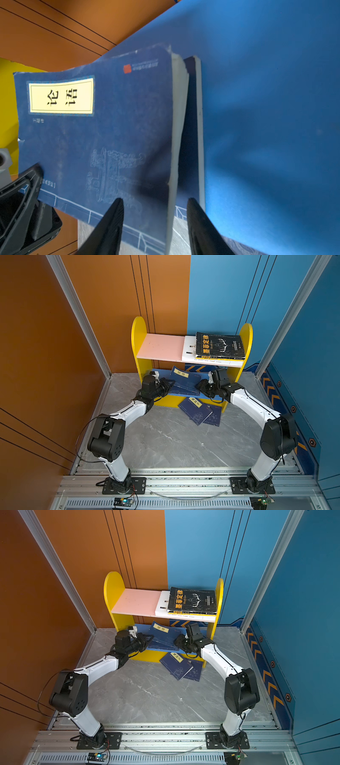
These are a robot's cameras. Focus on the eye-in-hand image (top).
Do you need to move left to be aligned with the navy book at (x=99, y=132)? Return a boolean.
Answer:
true
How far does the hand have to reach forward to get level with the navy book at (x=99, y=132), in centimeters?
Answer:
The navy book at (x=99, y=132) is 5.0 centimeters ahead.
